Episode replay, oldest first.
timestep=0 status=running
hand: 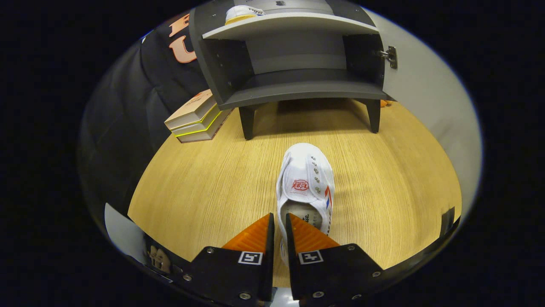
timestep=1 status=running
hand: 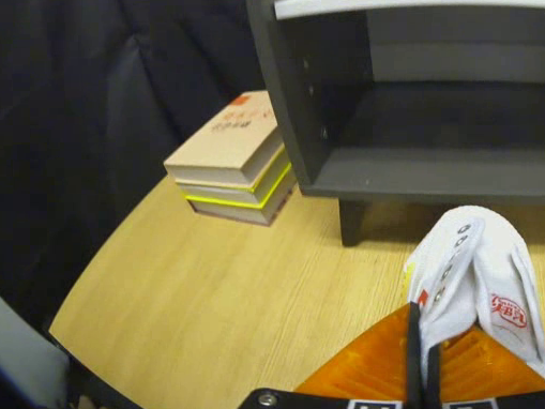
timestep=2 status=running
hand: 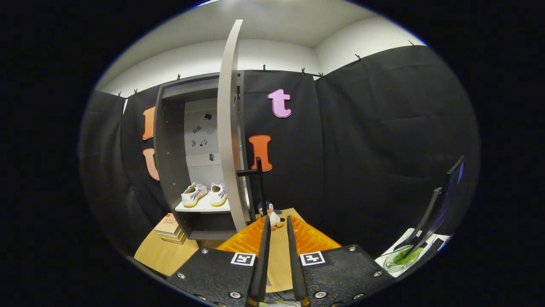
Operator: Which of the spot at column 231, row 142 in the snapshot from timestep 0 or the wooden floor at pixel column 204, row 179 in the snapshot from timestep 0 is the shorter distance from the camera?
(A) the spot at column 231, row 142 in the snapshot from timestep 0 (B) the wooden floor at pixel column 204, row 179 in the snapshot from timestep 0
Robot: (B)
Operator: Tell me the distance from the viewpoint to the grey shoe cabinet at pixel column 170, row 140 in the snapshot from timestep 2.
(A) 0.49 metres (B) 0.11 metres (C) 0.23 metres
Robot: (A)
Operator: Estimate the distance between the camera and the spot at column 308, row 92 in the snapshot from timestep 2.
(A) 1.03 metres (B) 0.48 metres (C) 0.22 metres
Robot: (A)
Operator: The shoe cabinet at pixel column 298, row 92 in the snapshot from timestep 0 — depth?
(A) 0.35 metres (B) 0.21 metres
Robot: (B)
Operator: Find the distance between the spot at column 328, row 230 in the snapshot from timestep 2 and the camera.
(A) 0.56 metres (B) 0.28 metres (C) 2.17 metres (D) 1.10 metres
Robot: (D)
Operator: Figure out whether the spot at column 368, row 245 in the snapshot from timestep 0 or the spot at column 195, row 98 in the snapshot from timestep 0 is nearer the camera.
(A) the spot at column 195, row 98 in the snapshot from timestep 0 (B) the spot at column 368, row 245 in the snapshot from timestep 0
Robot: (B)
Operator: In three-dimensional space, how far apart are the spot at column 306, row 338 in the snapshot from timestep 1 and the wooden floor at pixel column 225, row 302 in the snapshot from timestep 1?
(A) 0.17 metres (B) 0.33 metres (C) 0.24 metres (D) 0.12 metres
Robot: (D)
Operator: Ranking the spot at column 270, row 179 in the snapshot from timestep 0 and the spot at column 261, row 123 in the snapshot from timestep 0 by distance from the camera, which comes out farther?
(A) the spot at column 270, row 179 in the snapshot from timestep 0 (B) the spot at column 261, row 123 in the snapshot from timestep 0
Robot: (B)
